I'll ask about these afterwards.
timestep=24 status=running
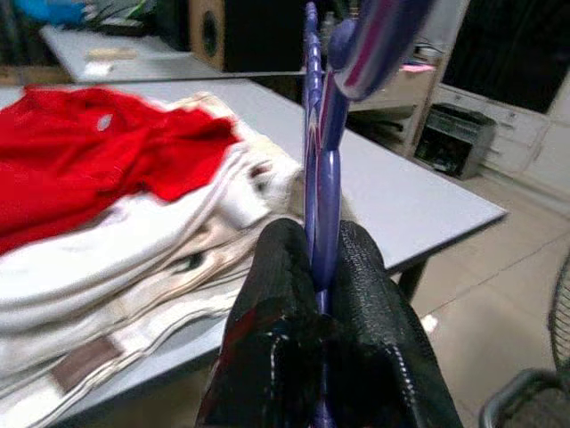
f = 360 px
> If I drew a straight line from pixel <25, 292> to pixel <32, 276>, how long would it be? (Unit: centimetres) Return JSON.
{"value_cm": 1.3}
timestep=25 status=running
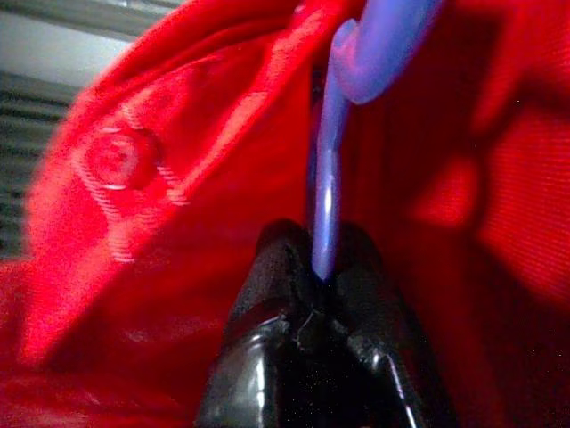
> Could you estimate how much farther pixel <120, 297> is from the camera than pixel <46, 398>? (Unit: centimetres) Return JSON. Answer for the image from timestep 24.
{"value_cm": 4.3}
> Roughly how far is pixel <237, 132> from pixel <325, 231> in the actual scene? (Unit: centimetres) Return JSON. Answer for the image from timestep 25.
{"value_cm": 3.6}
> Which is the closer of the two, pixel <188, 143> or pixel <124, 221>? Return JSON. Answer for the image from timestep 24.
{"value": "pixel <124, 221>"}
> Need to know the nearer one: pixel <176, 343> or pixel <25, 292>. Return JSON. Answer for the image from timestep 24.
{"value": "pixel <25, 292>"}
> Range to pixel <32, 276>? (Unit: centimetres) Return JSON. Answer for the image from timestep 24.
{"value_cm": 20.6}
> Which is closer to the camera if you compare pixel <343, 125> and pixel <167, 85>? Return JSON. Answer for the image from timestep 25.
{"value": "pixel <343, 125>"}
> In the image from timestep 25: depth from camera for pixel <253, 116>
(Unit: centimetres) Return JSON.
{"value_cm": 8.6}
